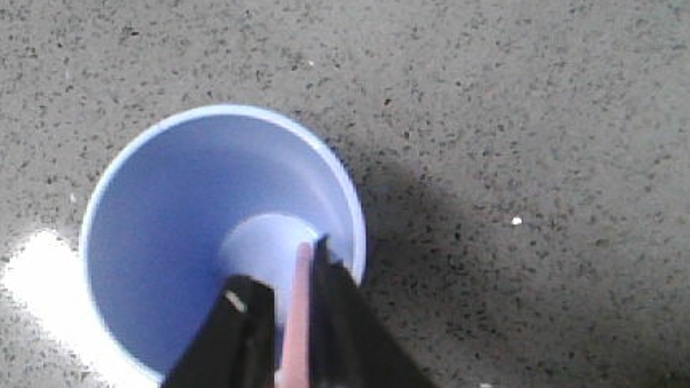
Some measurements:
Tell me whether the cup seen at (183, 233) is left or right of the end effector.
left
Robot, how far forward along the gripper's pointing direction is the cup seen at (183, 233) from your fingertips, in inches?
5.8
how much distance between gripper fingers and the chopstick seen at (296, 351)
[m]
0.012
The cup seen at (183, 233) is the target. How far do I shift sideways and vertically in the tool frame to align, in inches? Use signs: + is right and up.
[-1.4, -2.6]
